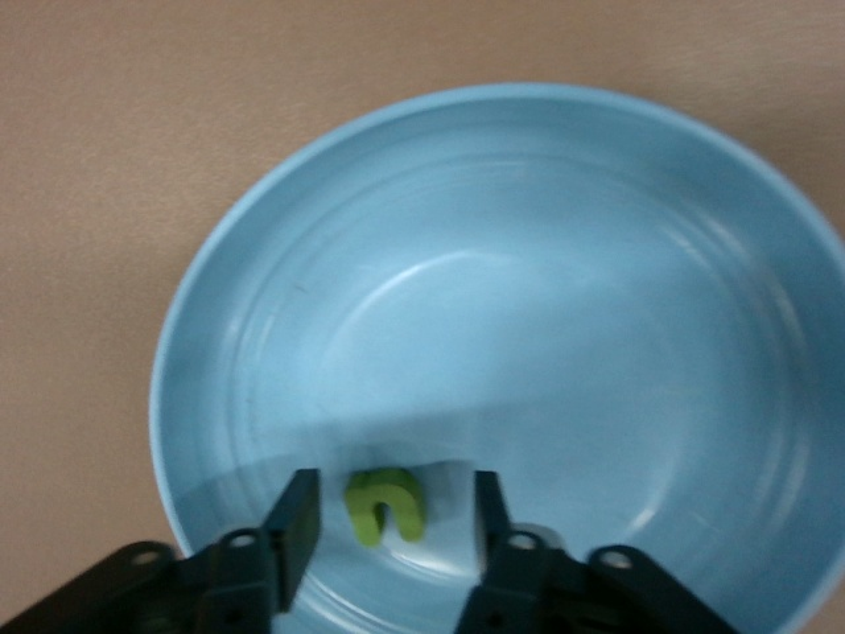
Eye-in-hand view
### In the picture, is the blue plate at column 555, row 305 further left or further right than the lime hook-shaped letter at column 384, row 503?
right

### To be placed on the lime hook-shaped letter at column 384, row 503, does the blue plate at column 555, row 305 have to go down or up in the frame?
down

